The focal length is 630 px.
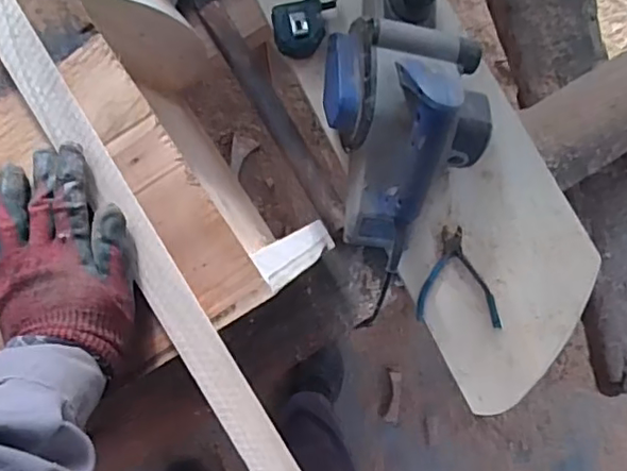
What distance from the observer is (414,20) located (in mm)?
763

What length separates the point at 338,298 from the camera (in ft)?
2.56

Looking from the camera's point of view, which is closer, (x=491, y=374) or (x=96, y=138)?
(x=96, y=138)

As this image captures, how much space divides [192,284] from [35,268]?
0.386 ft

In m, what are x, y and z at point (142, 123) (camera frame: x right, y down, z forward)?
(-0.139, -0.090, 0.518)

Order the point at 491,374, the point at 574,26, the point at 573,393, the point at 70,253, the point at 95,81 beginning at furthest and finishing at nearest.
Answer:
the point at 573,393 > the point at 574,26 > the point at 491,374 > the point at 95,81 > the point at 70,253

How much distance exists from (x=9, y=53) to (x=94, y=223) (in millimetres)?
154

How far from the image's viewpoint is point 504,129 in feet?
2.69

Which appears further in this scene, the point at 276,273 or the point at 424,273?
the point at 424,273

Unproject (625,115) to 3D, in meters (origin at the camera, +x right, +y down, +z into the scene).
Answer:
(0.410, -0.156, 0.852)

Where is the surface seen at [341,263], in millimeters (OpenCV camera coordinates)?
(35, 35, 780)

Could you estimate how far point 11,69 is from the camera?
0.50 m

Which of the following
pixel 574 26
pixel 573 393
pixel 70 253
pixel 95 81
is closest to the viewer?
pixel 70 253

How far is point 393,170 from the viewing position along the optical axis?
74.3 cm

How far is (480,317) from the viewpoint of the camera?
2.540ft

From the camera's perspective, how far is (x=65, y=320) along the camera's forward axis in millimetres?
445

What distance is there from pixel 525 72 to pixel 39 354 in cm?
76.3

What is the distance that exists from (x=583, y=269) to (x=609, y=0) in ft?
3.15

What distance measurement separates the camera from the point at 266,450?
0.48 m

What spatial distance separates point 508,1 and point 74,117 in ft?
2.23

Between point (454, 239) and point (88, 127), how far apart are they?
1.512ft

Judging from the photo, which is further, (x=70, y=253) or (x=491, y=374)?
(x=491, y=374)

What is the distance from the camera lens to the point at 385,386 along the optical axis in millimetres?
1277
